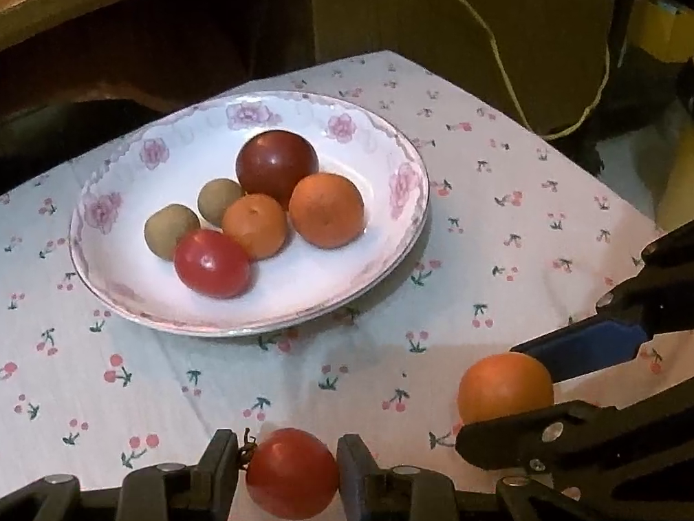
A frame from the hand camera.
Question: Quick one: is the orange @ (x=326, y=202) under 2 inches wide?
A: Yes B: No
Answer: A

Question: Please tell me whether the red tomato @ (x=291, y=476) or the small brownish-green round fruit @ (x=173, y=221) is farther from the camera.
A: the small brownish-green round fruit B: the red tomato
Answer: A

